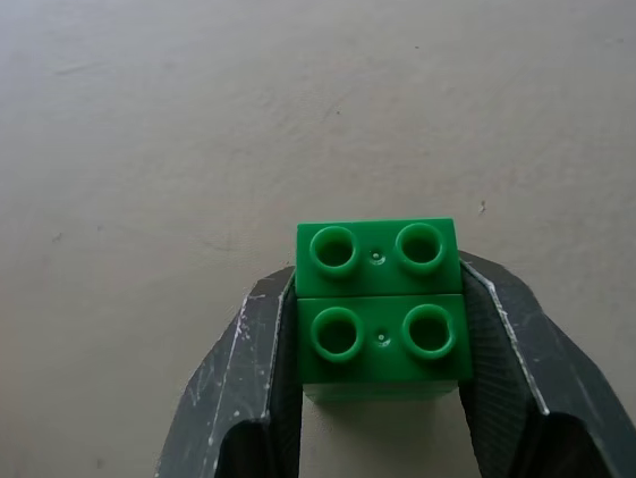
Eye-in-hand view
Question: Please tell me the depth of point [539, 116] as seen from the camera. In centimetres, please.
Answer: approximately 14.3 cm

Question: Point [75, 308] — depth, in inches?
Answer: approximately 5.0 in

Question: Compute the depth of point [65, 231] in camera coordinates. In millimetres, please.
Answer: approximately 142 mm

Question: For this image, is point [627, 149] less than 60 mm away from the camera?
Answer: no

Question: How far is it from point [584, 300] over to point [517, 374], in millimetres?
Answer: approximately 66 mm

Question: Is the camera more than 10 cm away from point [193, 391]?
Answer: no

